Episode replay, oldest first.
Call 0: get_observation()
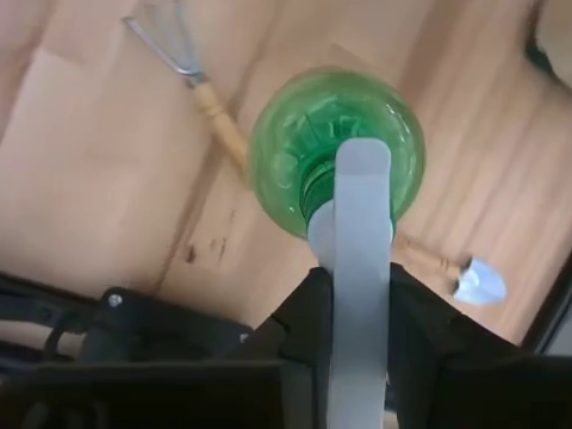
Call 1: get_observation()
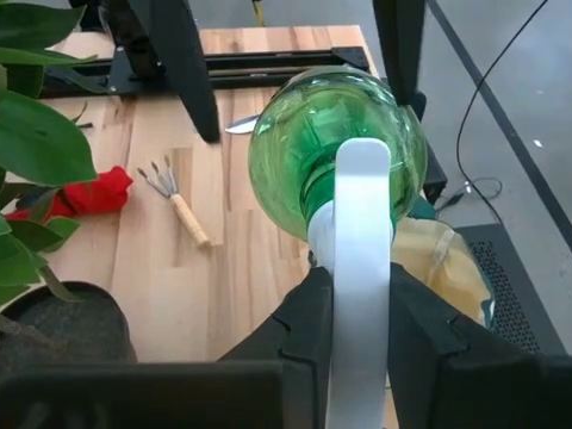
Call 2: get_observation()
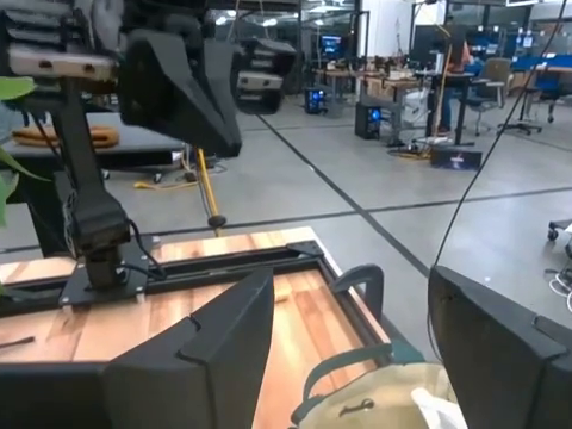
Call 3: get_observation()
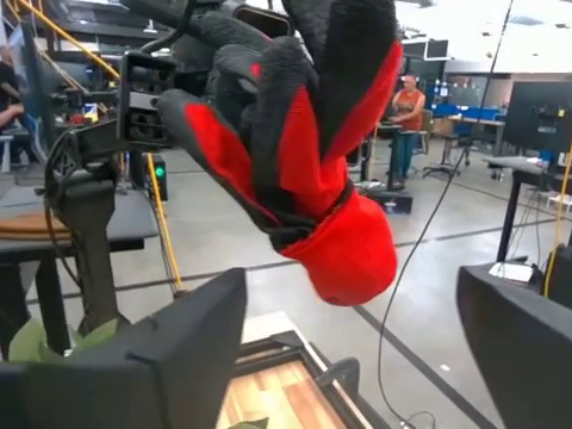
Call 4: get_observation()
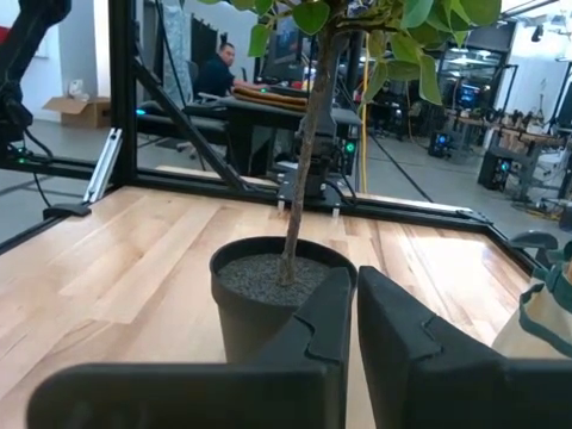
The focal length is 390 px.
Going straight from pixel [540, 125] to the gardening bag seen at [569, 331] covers 224.9 in.
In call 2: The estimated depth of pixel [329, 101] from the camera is 275.3 in.
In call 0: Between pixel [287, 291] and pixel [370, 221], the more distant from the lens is pixel [287, 291].
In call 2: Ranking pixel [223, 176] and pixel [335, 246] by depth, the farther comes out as pixel [223, 176].
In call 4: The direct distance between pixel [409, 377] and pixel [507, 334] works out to 10.9 in.
